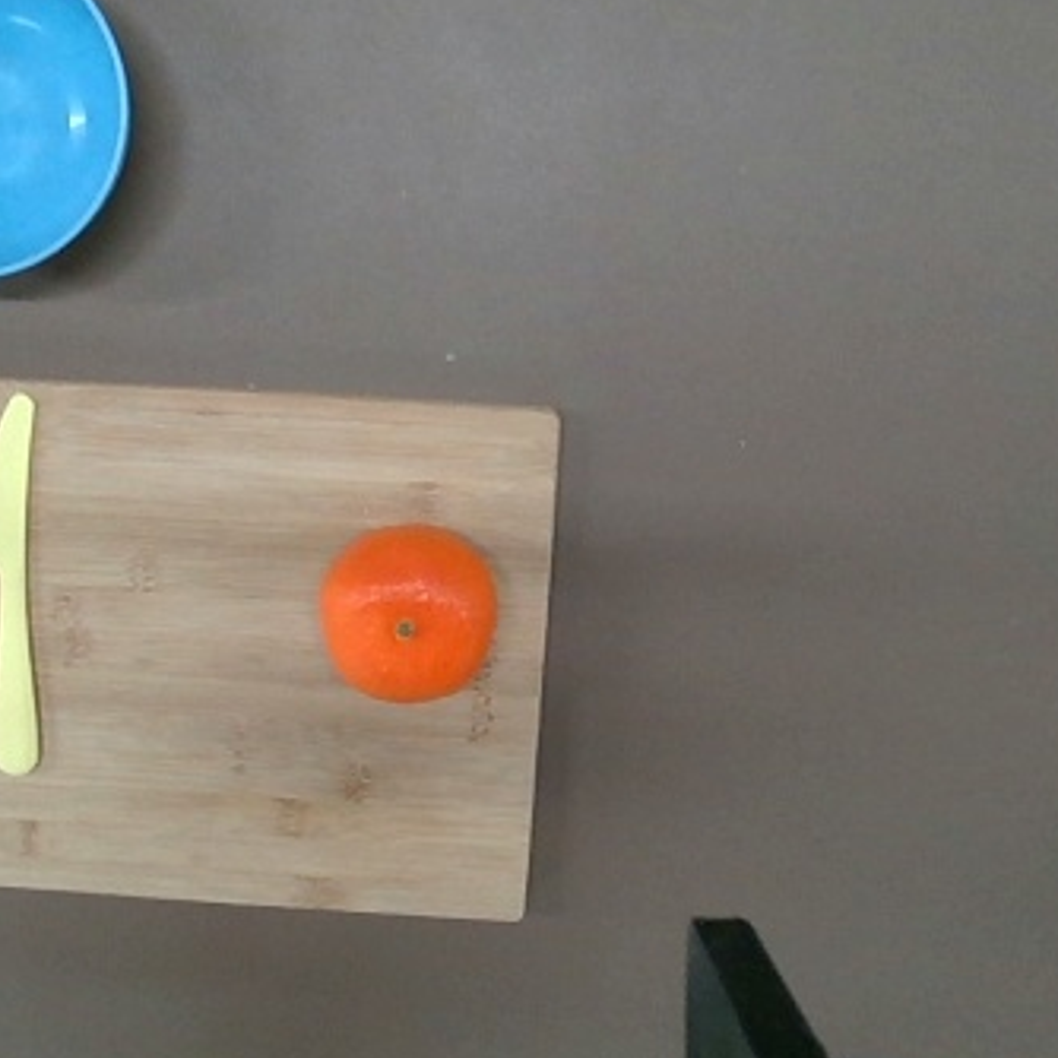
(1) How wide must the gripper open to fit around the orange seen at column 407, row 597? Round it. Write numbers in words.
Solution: seven centimetres
